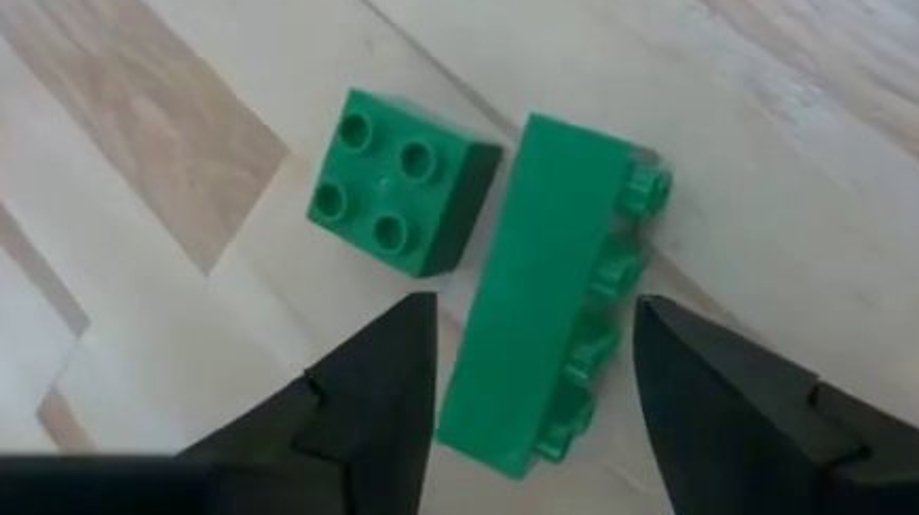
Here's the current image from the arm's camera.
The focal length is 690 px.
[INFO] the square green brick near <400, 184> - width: 3.5 centimeters
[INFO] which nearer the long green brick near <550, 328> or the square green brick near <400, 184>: The long green brick
